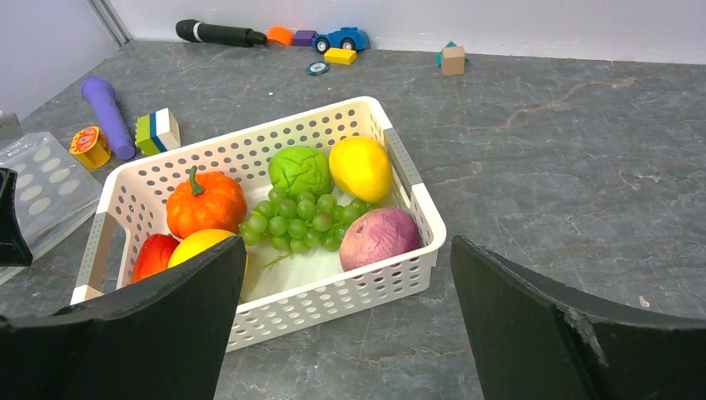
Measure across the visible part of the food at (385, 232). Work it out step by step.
True size ≈ 6.6 cm
Opposite edges: (341, 246), (415, 223)
Size in the image = sqrt((415 - 341)^2 + (246 - 223)^2) = 77 px
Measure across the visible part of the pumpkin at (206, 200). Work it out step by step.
True size ≈ 7.8 cm
Opposite edges: (167, 204), (243, 197)
Size in the image = sqrt((243 - 167)^2 + (204 - 197)^2) = 76 px
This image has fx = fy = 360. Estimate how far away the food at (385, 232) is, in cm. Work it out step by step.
Distance = focal length * true size / size in the image = 360 * 6.6 / 77 = 30.9 cm
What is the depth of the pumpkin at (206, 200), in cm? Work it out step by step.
Distance = focal length * true size / size in the image = 360 * 7.8 / 76 = 36.9 cm
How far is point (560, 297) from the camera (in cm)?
8.2
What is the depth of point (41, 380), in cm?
5.5
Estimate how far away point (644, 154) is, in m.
0.39
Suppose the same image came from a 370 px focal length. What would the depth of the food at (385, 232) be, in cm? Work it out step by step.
Distance = focal length * true size / size in the image = 370 * 6.6 / 77 = 31.7 cm
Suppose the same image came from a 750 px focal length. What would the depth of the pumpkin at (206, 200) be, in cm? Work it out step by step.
Distance = focal length * true size / size in the image = 750 * 7.8 / 76 = 77.0 cm
